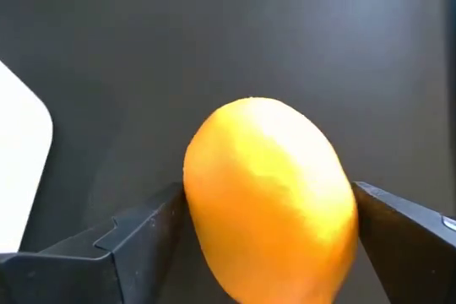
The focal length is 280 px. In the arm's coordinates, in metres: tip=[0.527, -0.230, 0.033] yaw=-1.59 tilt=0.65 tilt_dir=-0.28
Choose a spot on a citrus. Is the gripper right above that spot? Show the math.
Citrus: at (270, 198)
Spot straight below the gripper: (276, 199)
Error right in the picture: about -0.010 m
Error up in the picture: about -0.002 m
Picture right, in the arm's axes = (cos(yaw), sin(yaw)) = (cos(-1.59), sin(-1.59)) = (-0.019, -1.000)
Picture up, in the arm's axes = (-sin(yaw), cos(yaw)) = (1.000, -0.019)
Move = error right * picture right + error up * picture up = -0.010 * (-0.019, -1.000) + (-0.002) * (1.000, -0.019) = (-0.002, 0.010) m
New position = tip + move = (0.527, -0.230) + (-0.002, 0.010) = (0.525, -0.220) m
Length of the move = sqrt((-0.002)^2 + 0.010^2) = 0.010 m
Lined up (within 0.02 m)? 0.010 < 0.02, so yes
